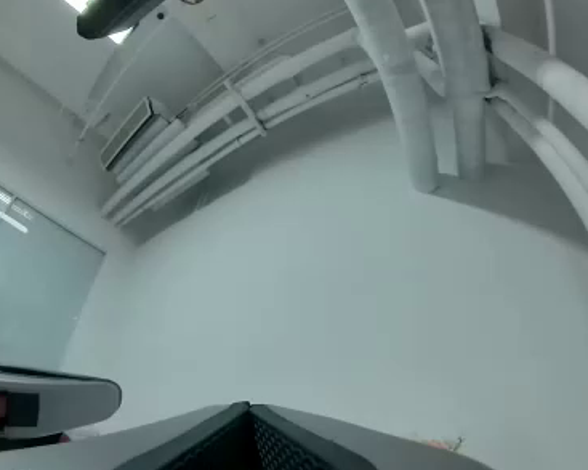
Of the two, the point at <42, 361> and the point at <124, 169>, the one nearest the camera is the point at <42, 361>.
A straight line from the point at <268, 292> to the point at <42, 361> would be 201 centimeters long.
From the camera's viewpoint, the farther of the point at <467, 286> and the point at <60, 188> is the point at <60, 188>.
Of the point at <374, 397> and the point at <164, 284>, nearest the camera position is the point at <374, 397>.
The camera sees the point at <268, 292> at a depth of 109 centimeters.
